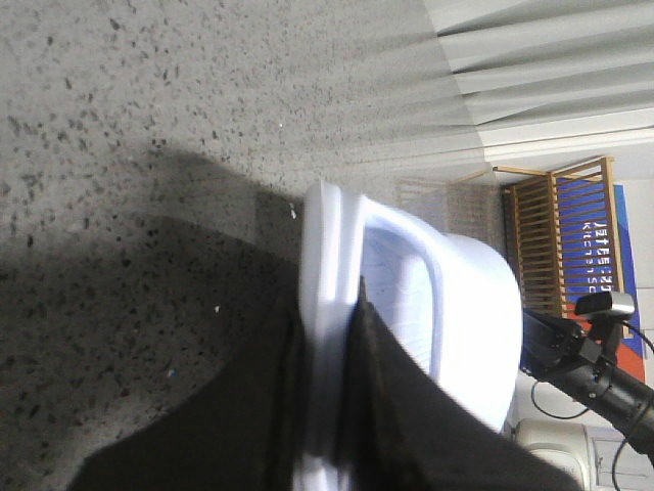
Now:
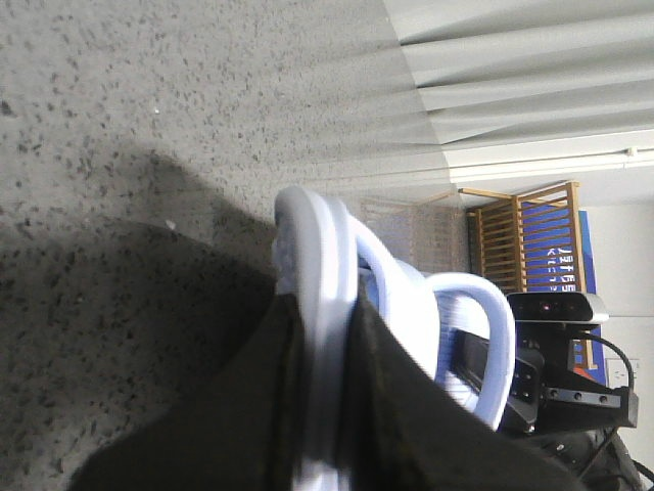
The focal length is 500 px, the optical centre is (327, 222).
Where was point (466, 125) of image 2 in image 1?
[501, 106]
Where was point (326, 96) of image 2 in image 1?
[379, 96]
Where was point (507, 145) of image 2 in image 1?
[541, 123]
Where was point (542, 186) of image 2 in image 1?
[576, 162]
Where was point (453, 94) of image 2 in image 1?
[487, 78]
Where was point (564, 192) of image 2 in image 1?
[599, 167]
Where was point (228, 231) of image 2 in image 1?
hidden
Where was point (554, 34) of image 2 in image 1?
[584, 20]
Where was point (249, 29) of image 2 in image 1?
[325, 52]
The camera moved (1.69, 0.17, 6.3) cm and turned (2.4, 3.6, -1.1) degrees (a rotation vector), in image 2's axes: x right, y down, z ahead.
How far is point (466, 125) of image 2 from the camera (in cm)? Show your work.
In image 1: (501, 106)
Lens distortion: small
Without the rotation = (501, 106) rotated by (-2.4, -3.6, 1.1) degrees = (467, 133)
Parallax in y = 133 - 125 = 8 px, too small to triangulate
Depth ≈ 84.6 cm
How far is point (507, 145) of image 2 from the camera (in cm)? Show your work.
In image 1: (541, 123)
Lens distortion: small
Without the rotation = (541, 123) rotated by (-2.4, -3.6, 1.1) degrees = (505, 150)
Parallax in y = 150 - 145 = 5 px, too small to triangulate
Depth ≈ 95.1 cm
